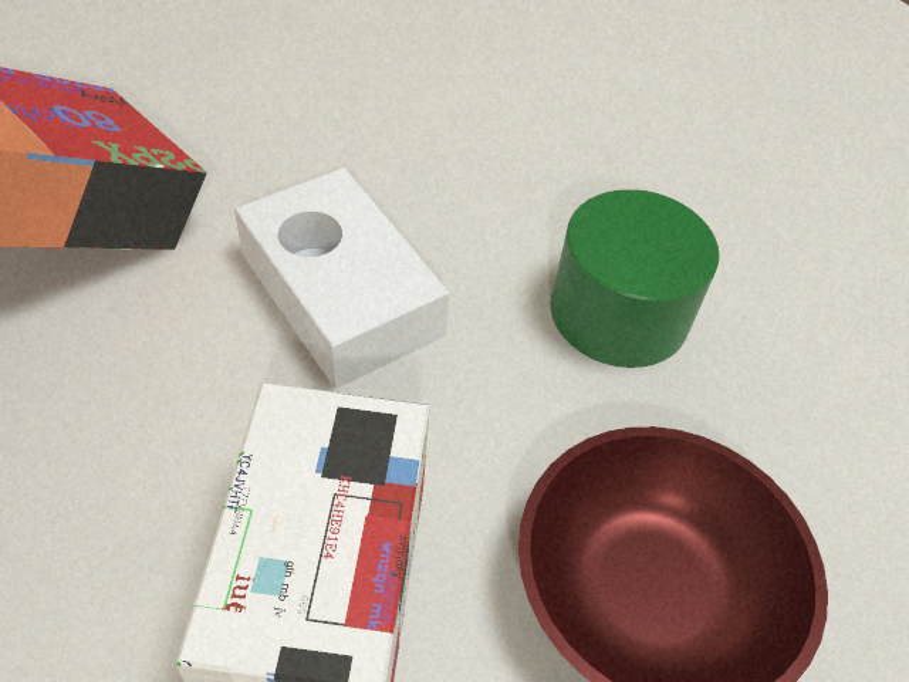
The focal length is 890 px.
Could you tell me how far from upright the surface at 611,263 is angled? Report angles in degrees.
90 degrees.
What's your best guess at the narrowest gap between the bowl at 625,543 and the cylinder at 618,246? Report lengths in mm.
35 millimetres.
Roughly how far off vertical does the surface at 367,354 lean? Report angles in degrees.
0 degrees.
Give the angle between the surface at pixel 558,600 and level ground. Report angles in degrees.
48 degrees.
